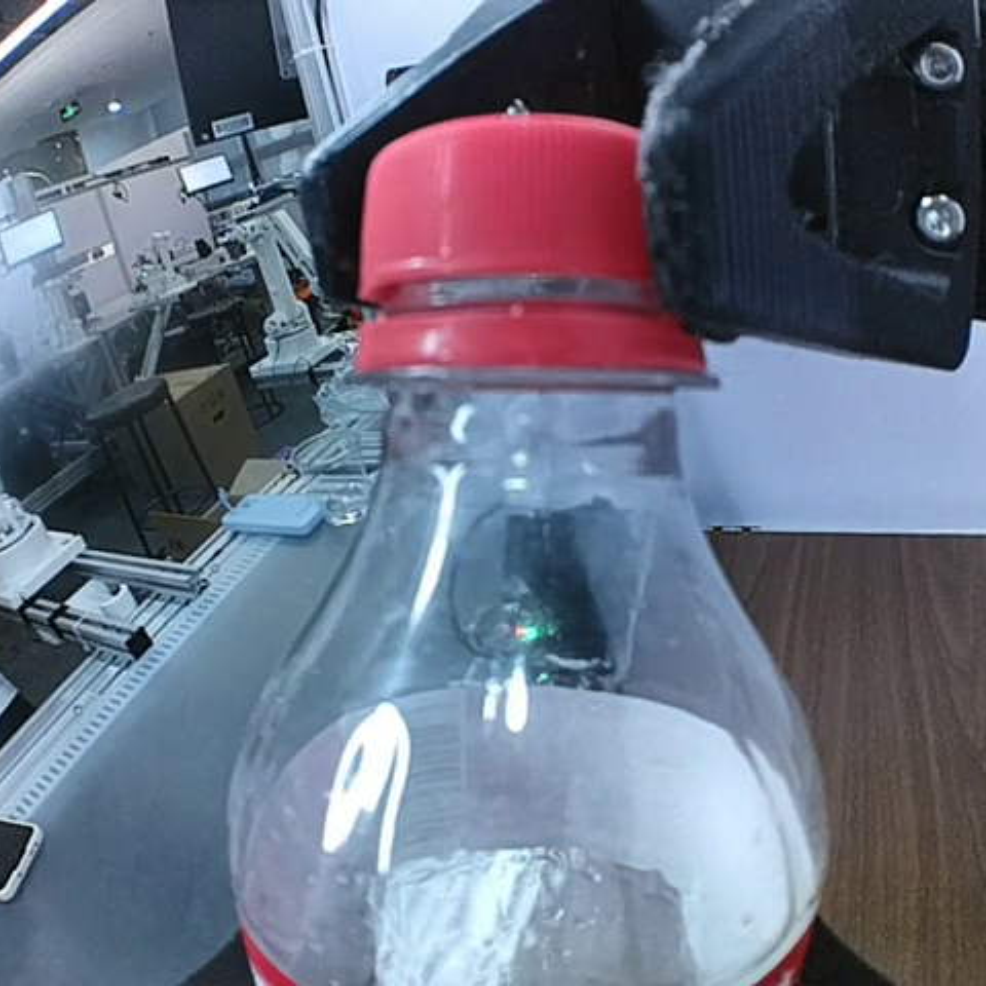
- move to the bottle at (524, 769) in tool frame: Left 0 centimetres / up 4 centimetres / back 2 centimetres.
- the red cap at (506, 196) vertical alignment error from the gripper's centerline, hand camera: Up 9 centimetres.
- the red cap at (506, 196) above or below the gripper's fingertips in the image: Above.
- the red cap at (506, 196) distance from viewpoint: 5 centimetres.
